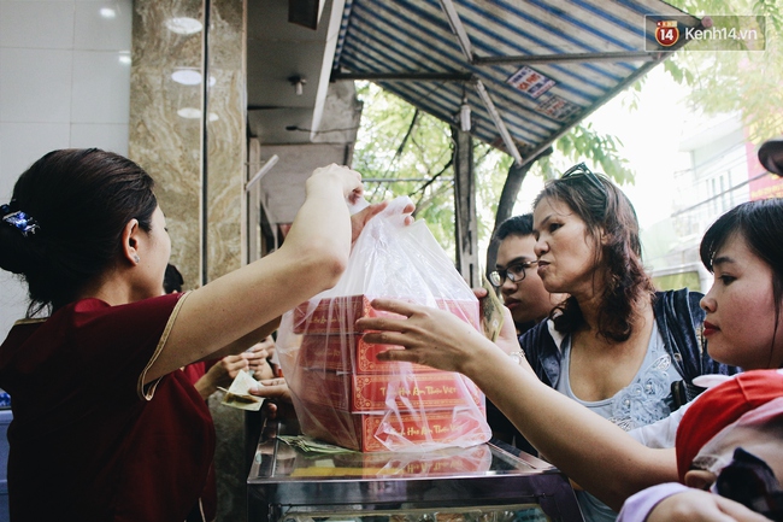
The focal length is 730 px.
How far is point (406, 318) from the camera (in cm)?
96.4
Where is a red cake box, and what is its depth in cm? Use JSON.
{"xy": [394, 427], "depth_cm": 103.4}
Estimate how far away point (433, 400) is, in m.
1.048
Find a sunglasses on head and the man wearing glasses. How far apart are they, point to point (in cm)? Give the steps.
Sunglasses on head: pixel (584, 172), depth ≈ 146.4 cm
Man wearing glasses: pixel (518, 300), depth ≈ 197.9 cm
Gap in the image plane ≈ 28.6 cm
Depth gap = 197.9 - 146.4 = 51.5 cm
Total distance = sqrt(gap in the image plane^2 + depth gap^2) = sqrt(28.6^2 + 51.5^2) = 58.9 cm
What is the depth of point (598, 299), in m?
1.400
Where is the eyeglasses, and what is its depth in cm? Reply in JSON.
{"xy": [511, 273], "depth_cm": 197.4}
